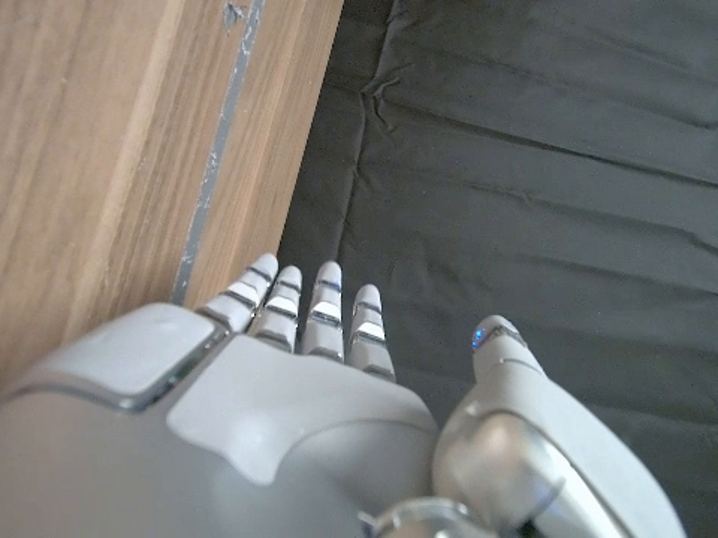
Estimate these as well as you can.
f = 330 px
**Pixel [431, 117] is how far from the camera? Measure in cm. Tell me briefly.**
It's 55.3 centimetres away.

**How far into the scene is pixel [626, 263], counting from the camera? Measure in cm. Tell me briefly.**
54.5 centimetres or so.

**Give me the depth of pixel [341, 256]. Measure in cm. Tell me briefly.**
The depth is 53.5 centimetres.

**Camera-to-pixel [661, 274] range? Measure in cm. Tell me briefly.**
54.5 centimetres.

**Need depth of pixel [467, 157] from the camera. Measure in cm. Tell me briefly.**
Somewhere near 55.0 centimetres.

**From where this photo was taken, how far away is pixel [50, 24]? Measure in cm. Tell me briefly.**
The camera is 10.4 centimetres from pixel [50, 24].

**How far from the camera would you say pixel [62, 51] is? Measure in cm. Tell me briefly.**
Maybe 11.0 centimetres.

